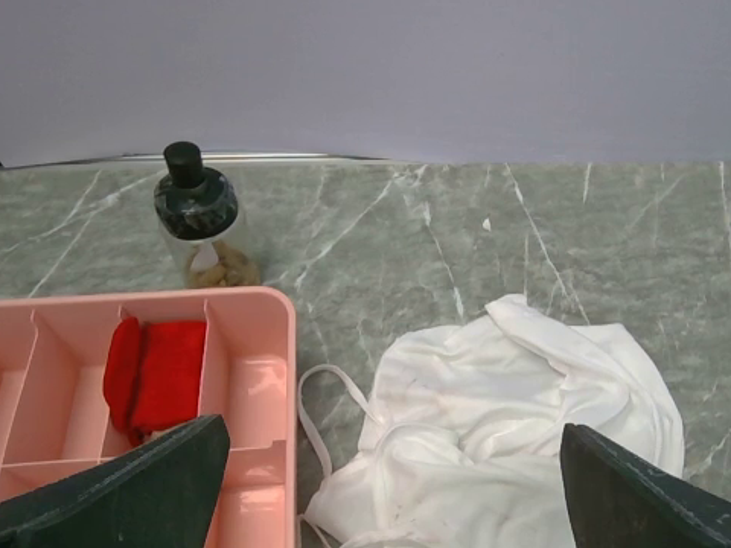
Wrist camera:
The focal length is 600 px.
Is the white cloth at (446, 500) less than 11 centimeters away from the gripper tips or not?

no

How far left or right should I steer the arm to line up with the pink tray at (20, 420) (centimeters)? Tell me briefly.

From here, 25.5 centimeters left.

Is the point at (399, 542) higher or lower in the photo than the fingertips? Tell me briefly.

In the photo, the point at (399, 542) appears lower than the fingertips.

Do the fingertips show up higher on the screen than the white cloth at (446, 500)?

Yes.

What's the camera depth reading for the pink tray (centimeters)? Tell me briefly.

Somewhere near 38.5 centimeters.

